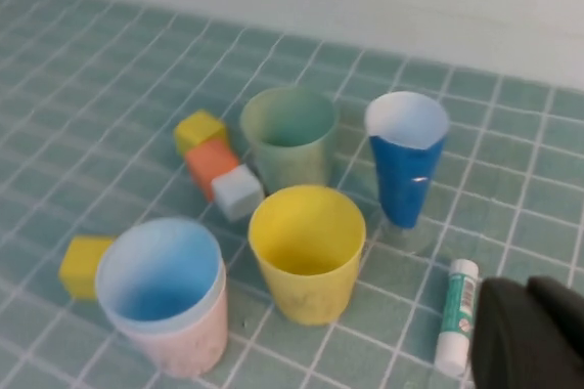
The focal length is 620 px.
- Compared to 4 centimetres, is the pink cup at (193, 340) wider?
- yes
